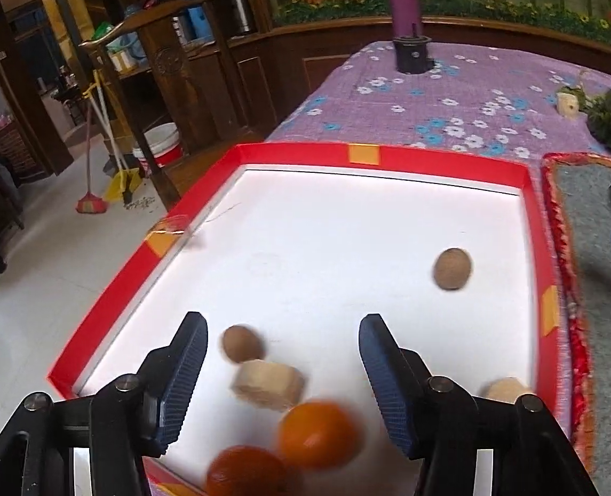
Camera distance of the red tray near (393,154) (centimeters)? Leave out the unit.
25.0
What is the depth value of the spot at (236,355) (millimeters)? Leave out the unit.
158
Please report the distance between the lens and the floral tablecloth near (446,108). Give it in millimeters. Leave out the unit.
376
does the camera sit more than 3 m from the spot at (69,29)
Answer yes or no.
No
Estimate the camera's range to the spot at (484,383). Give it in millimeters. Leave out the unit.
137
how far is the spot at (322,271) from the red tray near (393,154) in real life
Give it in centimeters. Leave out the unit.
11.6
